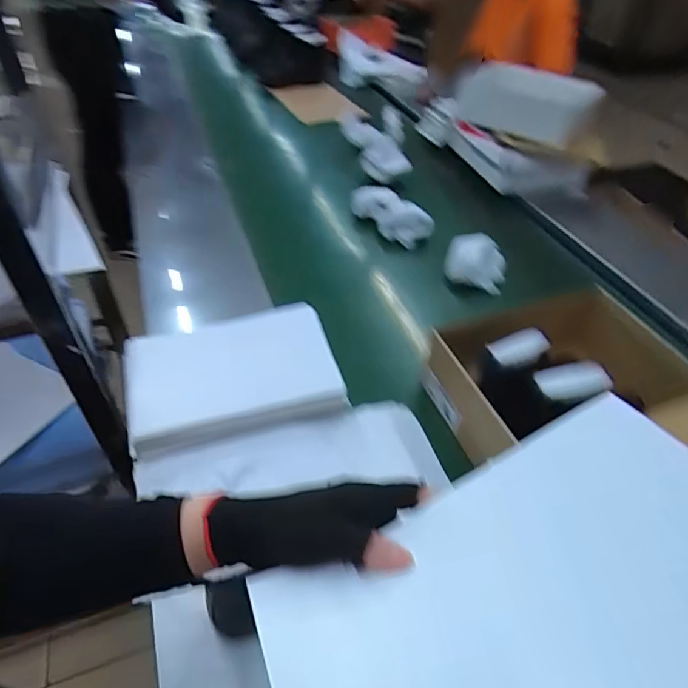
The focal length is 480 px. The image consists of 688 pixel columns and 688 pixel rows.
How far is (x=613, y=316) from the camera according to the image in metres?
0.821

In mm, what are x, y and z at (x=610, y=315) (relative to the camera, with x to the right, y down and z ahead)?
(458, -49, 820)

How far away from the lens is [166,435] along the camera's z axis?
0.659 metres

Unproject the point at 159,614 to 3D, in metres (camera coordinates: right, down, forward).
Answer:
(-0.212, 0.311, 0.549)

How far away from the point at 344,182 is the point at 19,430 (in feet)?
3.589

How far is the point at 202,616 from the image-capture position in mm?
550

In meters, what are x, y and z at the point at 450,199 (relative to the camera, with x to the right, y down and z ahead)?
(0.289, -0.393, 1.297)

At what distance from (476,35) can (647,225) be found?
94.7 cm

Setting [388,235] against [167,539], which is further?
[388,235]

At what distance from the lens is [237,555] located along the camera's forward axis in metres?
0.342

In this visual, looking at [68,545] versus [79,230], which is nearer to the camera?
[68,545]

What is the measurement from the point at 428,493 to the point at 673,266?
1.600 metres

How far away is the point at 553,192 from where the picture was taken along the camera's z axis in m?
1.357

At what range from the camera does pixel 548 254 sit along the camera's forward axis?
124.2 centimetres

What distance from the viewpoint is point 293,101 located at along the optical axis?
219.9 centimetres

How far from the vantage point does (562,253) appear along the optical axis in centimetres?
122.5

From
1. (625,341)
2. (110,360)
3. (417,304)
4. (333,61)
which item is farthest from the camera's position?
(333,61)

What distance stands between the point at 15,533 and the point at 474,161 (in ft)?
4.382

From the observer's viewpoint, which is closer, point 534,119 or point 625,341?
point 625,341

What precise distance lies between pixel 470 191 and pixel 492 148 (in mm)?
136

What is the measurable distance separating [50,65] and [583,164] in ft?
7.516

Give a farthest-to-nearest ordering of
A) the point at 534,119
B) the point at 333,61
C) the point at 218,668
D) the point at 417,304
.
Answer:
the point at 333,61 → the point at 534,119 → the point at 417,304 → the point at 218,668

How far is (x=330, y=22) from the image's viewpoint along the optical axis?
2452 millimetres
